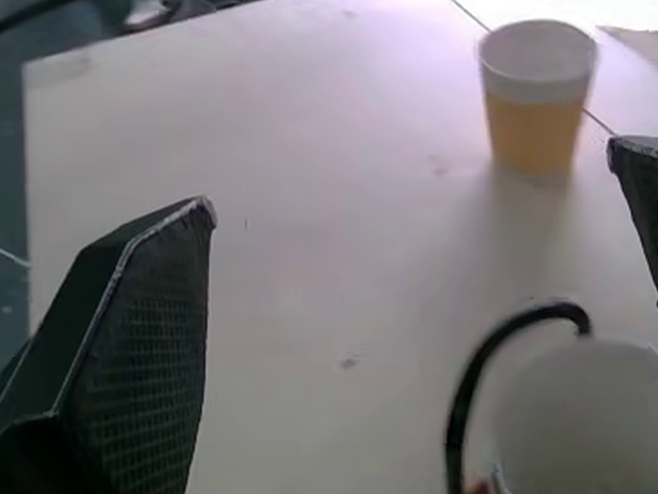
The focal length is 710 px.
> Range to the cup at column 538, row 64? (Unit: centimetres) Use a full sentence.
The distance from the camera to the cup at column 538, row 64 is 44 centimetres.
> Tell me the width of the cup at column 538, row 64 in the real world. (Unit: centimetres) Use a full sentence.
The real width of the cup at column 538, row 64 is roughly 6 centimetres.
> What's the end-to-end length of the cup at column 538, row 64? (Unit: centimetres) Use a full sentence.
The physical length of the cup at column 538, row 64 comes to roughly 10 centimetres.
